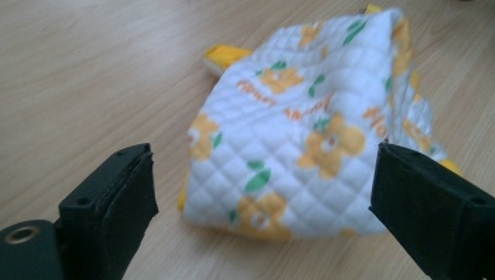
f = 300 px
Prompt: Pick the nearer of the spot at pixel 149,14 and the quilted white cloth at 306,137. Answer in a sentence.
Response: Depth-wise, of the spot at pixel 149,14 and the quilted white cloth at 306,137, the nearer is the quilted white cloth at 306,137.

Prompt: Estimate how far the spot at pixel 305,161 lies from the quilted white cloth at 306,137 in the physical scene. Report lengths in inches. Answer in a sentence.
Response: The distance of the quilted white cloth at 306,137 from the spot at pixel 305,161 is about 0.5 in.

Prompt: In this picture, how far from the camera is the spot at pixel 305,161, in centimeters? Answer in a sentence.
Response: The camera sees the spot at pixel 305,161 at a depth of 14.2 cm.

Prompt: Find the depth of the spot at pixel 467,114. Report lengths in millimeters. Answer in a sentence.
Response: The camera sees the spot at pixel 467,114 at a depth of 247 mm.

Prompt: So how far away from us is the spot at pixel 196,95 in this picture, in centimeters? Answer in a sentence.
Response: The distance from the camera to the spot at pixel 196,95 is 24.0 cm.

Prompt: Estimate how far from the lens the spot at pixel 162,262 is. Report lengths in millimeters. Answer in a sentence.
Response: The z-distance from the camera to the spot at pixel 162,262 is 166 mm.

